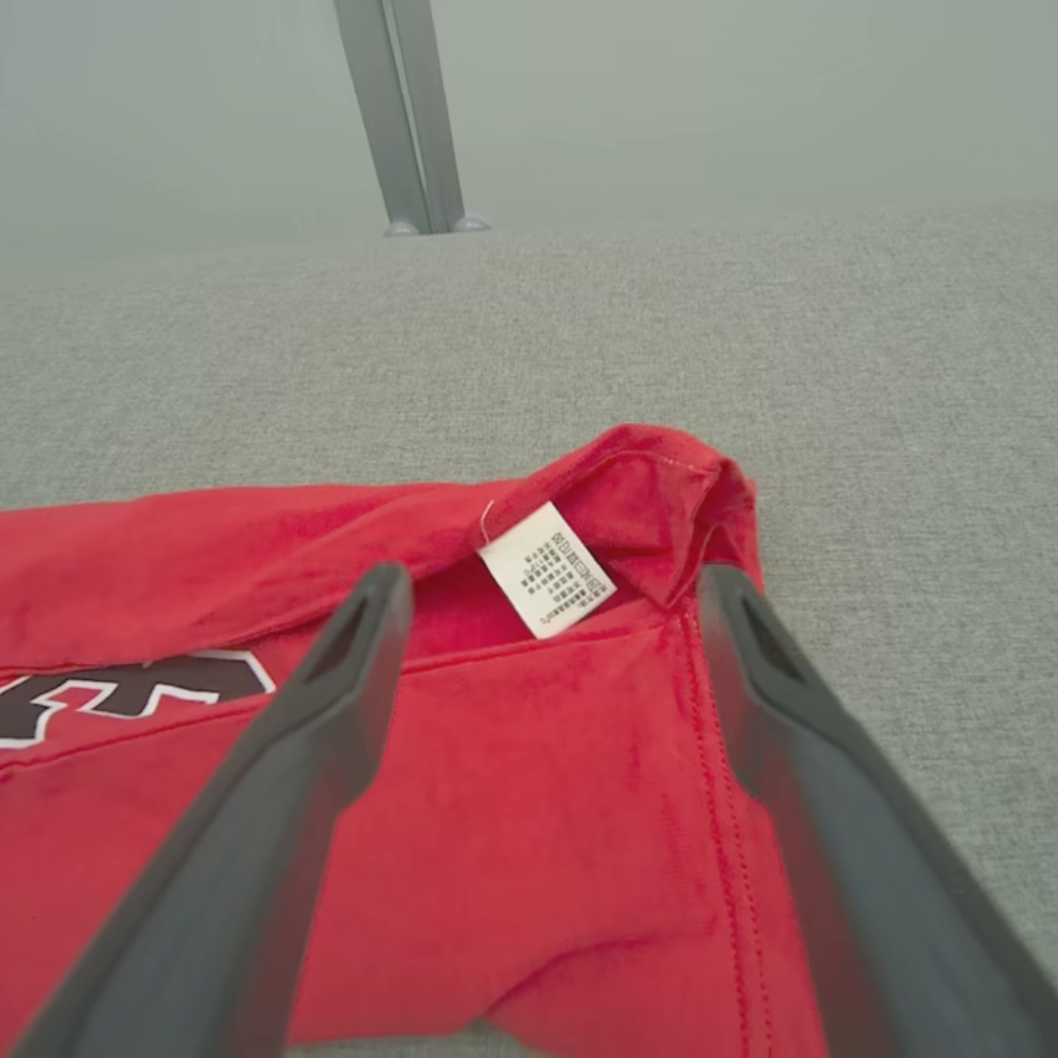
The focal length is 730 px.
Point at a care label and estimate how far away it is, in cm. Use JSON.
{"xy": [547, 567], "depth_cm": 19.7}
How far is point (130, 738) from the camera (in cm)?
19.3
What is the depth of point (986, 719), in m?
0.190
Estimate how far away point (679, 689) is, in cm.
18.4
